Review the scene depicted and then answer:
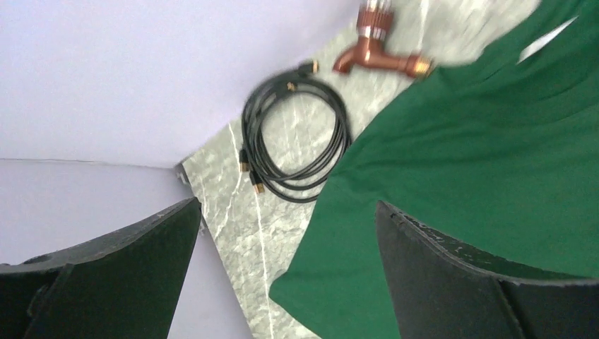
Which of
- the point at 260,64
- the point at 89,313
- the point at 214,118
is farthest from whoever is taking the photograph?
the point at 214,118

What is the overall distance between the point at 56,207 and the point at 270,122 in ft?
0.893

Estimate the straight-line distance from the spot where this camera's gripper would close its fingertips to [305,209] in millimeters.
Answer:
242

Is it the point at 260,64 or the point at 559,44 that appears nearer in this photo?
the point at 559,44

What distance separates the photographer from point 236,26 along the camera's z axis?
302mm

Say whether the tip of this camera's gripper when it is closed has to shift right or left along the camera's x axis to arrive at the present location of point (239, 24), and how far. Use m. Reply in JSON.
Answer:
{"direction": "left", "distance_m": 0.053}

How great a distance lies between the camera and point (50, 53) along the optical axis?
0.829 feet

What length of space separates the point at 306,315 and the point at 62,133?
0.357 m

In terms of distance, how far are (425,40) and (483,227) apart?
0.199 meters

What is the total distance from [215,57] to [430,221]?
287mm

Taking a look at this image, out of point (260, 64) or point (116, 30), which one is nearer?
point (116, 30)

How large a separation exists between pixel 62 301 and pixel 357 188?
30.4 cm

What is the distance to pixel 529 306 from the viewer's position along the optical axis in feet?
0.166

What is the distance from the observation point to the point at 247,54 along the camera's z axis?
0.345m

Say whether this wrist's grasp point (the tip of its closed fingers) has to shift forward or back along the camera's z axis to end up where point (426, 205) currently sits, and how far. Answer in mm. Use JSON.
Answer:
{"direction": "forward", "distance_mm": 168}

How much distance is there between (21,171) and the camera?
13.47 inches

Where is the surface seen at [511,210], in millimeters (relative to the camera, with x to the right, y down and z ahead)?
(200, 37, 283)

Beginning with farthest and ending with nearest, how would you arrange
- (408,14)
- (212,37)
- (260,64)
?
1. (260,64)
2. (408,14)
3. (212,37)

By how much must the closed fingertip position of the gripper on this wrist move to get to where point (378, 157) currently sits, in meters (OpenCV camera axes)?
(0.095, -0.032, 0.188)

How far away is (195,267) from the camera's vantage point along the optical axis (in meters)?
0.446

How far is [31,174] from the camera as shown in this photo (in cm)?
34.8

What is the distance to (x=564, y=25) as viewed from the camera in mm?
260

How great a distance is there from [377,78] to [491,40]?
0.369 feet

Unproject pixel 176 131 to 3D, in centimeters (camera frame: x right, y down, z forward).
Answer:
(-16.9, -5.6, 42.1)

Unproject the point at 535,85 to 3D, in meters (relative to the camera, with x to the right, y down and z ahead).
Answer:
(0.213, -0.078, 0.271)

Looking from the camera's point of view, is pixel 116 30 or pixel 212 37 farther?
pixel 212 37

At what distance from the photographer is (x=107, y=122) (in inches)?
13.81
